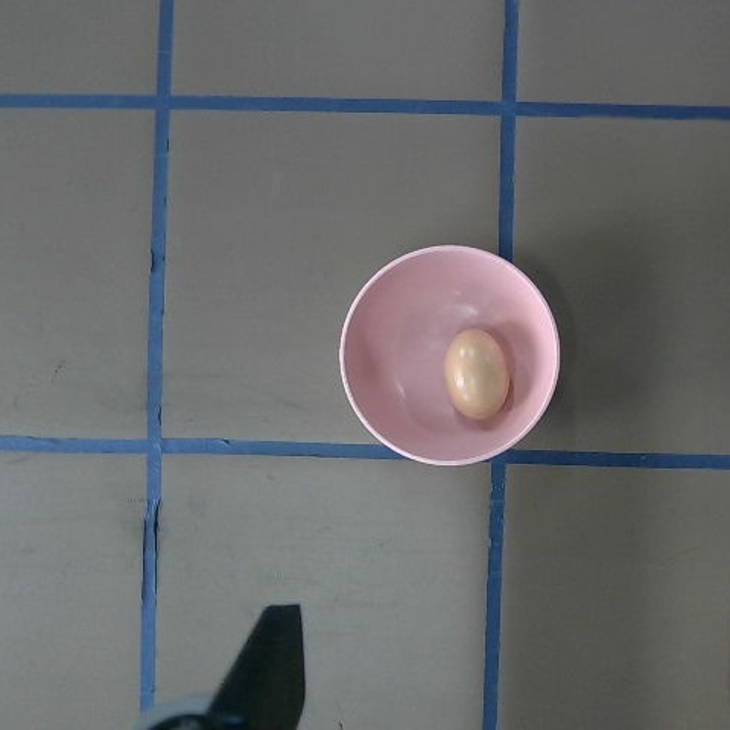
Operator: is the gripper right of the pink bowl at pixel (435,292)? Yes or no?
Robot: Yes
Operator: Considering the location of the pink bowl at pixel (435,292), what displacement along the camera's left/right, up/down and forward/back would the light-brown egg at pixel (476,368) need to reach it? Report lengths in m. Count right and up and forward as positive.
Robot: -0.027, 0.050, 0.016
